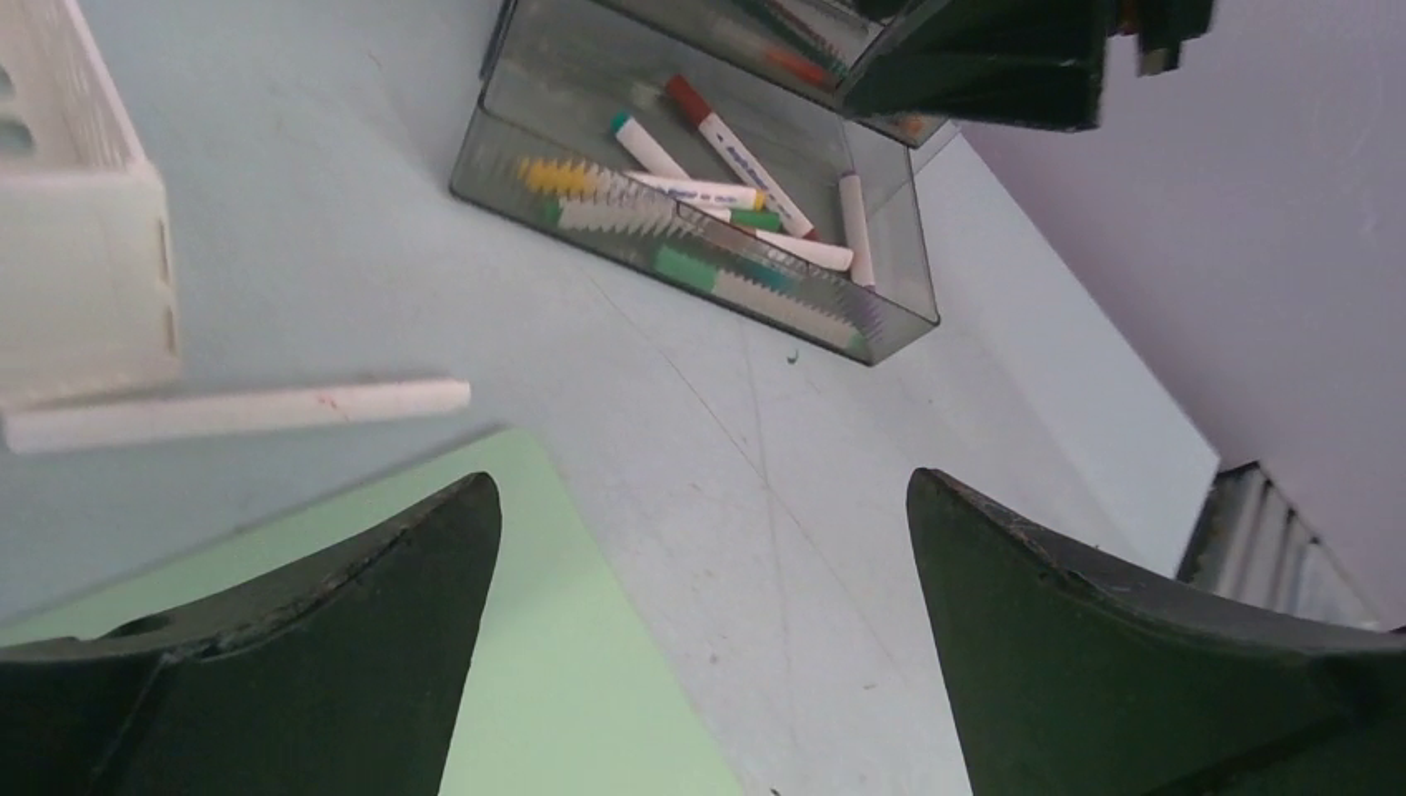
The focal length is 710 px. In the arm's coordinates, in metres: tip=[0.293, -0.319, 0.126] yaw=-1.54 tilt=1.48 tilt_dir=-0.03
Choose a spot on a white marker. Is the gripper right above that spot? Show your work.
White marker: at (208, 415)
Going straight down, the gripper lands at: (517, 626)
Gap right in the image ≈ -0.105 m
Gap up in the image ≈ 0.048 m
Image right, in the arm's axes = (cos(yaw), sin(yaw)) = (cos(-1.54), sin(-1.54)) = (0.031, -1.000)
Image up, in the arm's axes = (-sin(yaw), cos(yaw)) = (1.000, 0.031)
Move = gap right × image right + gap up × image up = -0.105 × (0.031, -1.000) + 0.048 × (1.000, 0.031) = (0.045, 0.106) m
Target = tip + move = (0.293, -0.319) + (0.045, 0.106) = (0.338, -0.213) m
Distance to move = √(0.045² + 0.106²) = 0.115 m
Lined up (within 0.02 m)? 0.115 ≥ 0.02, so no
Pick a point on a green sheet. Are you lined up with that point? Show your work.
Green sheet: at (577, 722)
Going straight down, the gripper lands at: (517, 626)
Gap right in the image ≈ 0.025 m
Gap up in the image ≈ -0.028 m
Image right, in the arm's axes = (cos(yaw), sin(yaw)) = (cos(-1.54), sin(-1.54)) = (0.031, -1.000)
Image up, in the arm's axes = (-sin(yaw), cos(yaw)) = (1.000, 0.031)
Move = gap right × image right + gap up × image up = 0.025 × (0.031, -1.000) + (-0.028) × (1.000, 0.031) = (-0.027, -0.026) m
Target = tip + move = (0.293, -0.319) + (-0.027, -0.026) = (0.266, -0.345) m
Distance to move = √((-0.027)² + (-0.026)²) = 0.037 m
Lined up (within 0.02 m)? 0.037 ≥ 0.02, so no
